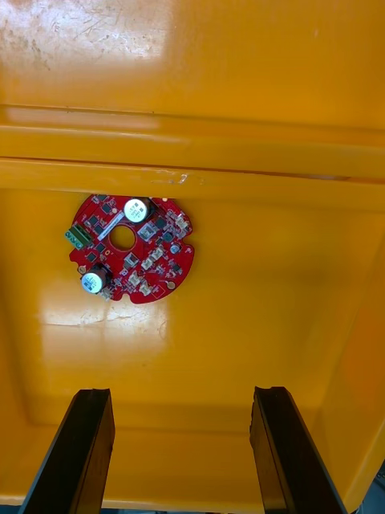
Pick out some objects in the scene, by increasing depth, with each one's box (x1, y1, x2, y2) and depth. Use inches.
- yellow plastic bin: [0, 0, 385, 512], 8.0 in
- red circuit board: [70, 195, 194, 304], 9.1 in

